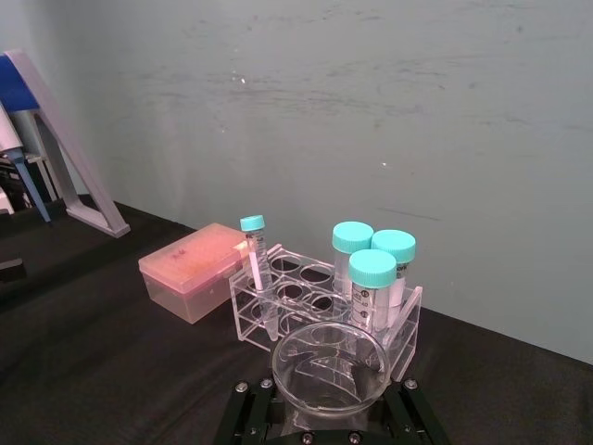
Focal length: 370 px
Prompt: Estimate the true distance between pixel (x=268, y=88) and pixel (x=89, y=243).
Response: 18 in.

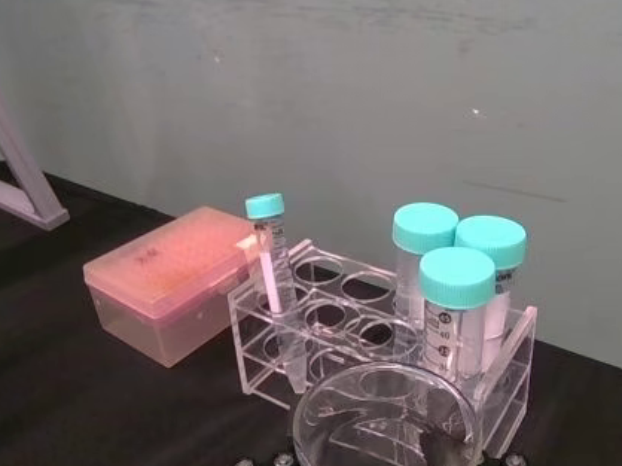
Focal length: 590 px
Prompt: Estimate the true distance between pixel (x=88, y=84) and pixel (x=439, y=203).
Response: 29 in.

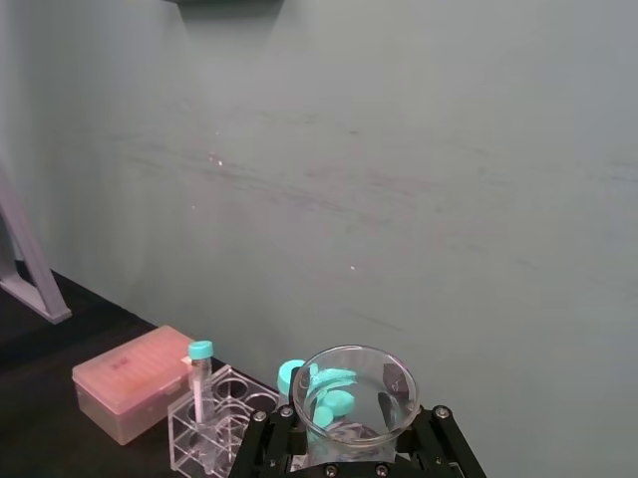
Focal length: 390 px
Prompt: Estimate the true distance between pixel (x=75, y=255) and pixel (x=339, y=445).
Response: 55 in.

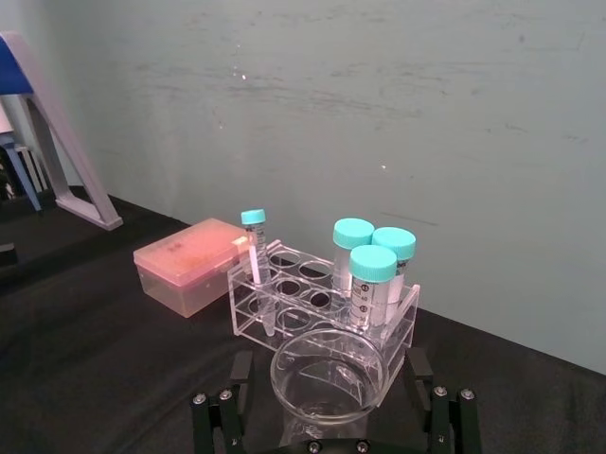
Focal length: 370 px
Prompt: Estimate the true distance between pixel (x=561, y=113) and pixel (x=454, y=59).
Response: 7 in.

